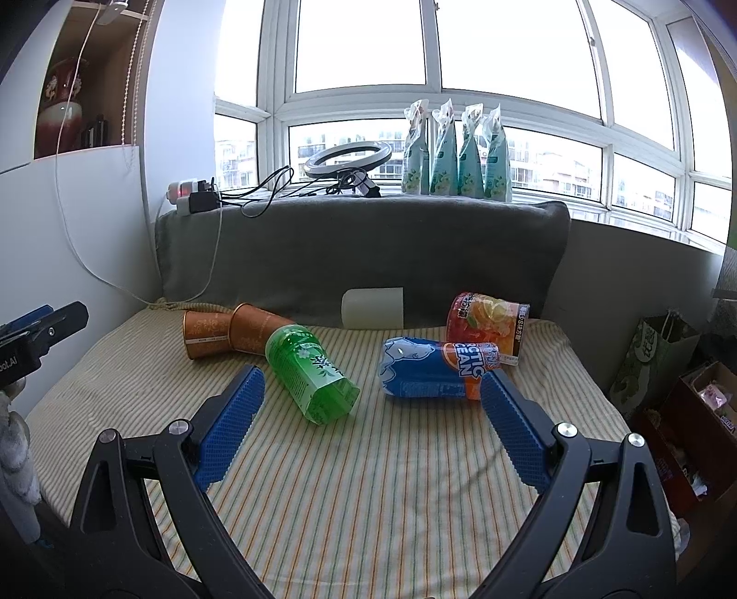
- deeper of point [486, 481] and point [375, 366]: Point [375, 366]
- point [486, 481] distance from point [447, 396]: 10.3cm
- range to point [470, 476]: 19.5cm
